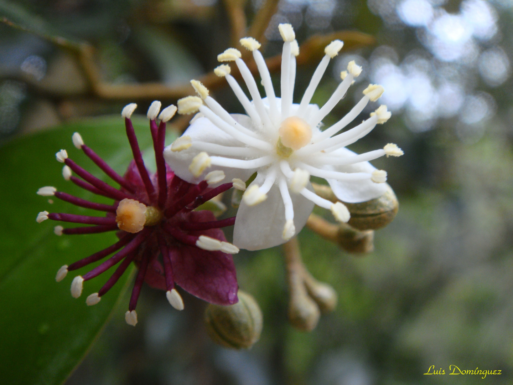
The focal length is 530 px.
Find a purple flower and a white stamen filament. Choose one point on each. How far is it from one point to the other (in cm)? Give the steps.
Purple flower: at (150, 224), depth ≈ 4.4 cm
White stamen filament: at (285, 81), depth ≈ 4.7 cm
Difference across the image ≈ 1.7 cm
Depth difference = 4.7 - 4.4 = 0.3 cm
Distance = √(difference across the image² + depth difference²) = √(1.7² + 0.3²) = 1.7 cm
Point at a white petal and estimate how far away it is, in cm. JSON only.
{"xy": [187, 154], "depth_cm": 4.3}
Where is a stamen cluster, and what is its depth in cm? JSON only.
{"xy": [281, 145], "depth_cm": 4.5}
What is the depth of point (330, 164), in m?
0.05
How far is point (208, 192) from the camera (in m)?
0.04
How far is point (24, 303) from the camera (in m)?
0.05
